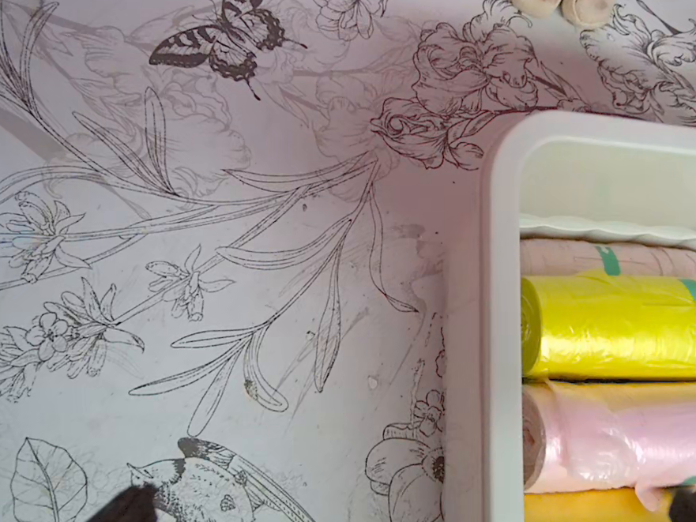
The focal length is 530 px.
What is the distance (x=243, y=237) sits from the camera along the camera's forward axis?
317mm

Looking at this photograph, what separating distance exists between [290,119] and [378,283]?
0.355ft

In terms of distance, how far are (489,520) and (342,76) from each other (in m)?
0.255

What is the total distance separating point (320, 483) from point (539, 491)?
12.0 centimetres

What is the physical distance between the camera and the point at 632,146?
0.189m

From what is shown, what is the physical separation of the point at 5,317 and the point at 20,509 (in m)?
0.088

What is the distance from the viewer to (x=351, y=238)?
0.322 metres

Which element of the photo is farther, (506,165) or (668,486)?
(668,486)

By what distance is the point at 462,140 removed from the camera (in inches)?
13.28

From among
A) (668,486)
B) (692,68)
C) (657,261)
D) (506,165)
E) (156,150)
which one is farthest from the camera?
(692,68)

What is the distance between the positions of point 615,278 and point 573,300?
3.2cm

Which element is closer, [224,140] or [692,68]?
[224,140]

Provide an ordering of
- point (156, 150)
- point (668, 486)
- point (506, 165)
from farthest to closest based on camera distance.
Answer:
1. point (156, 150)
2. point (668, 486)
3. point (506, 165)

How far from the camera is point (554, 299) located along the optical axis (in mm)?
244

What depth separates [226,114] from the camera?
0.325 metres

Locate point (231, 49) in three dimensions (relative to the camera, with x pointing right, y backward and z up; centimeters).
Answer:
(-6.9, -33.1, 12.3)

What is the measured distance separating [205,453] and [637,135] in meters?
0.255

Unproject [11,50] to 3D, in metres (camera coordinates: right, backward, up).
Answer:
(-0.185, -0.320, 0.112)

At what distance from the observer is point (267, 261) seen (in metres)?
0.316

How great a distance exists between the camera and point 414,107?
0.337 meters

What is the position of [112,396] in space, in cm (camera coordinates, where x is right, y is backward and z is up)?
(-11.8, -30.0, -6.4)

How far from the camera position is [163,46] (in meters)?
0.328

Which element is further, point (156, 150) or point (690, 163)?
point (156, 150)
